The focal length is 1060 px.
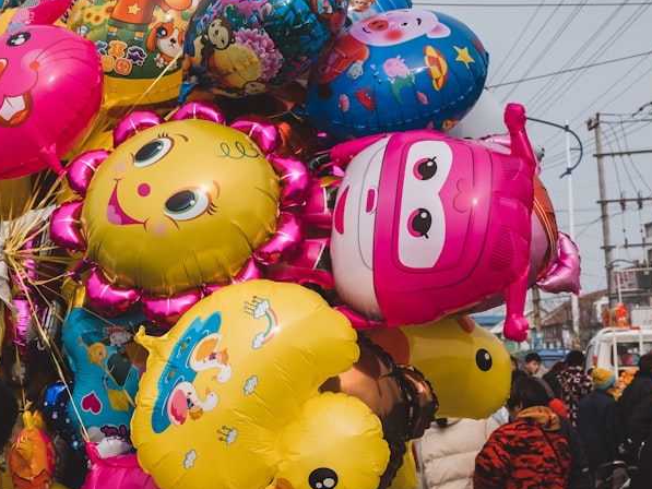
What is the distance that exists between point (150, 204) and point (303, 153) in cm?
76

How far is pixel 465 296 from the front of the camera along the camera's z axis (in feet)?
10.2

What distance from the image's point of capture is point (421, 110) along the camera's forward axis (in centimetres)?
365

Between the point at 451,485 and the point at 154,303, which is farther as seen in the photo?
the point at 451,485

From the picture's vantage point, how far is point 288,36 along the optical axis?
341cm

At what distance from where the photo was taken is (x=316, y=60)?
3.67 meters

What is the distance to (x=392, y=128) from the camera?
364 centimetres

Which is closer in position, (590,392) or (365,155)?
(365,155)

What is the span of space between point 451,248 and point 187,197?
82 cm

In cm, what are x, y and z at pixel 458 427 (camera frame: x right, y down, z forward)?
(79, 110, 640)

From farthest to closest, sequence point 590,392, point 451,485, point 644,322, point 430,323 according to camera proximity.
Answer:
point 644,322
point 590,392
point 451,485
point 430,323

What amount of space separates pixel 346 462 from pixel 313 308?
431mm

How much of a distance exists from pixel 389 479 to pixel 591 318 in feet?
198

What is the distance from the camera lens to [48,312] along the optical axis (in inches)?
150

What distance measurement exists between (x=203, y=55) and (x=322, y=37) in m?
0.40

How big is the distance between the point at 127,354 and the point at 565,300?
53644 mm

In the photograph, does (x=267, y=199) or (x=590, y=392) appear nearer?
(x=267, y=199)

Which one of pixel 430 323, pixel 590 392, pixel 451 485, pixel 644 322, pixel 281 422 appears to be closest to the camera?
pixel 281 422

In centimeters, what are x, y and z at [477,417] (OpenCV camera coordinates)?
(56, 64, 394)

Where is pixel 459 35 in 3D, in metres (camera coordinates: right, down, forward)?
(0.47, -0.74, 3.80)

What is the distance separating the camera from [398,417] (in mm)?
3251

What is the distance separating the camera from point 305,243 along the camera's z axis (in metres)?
3.45

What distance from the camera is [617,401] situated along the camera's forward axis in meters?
9.86
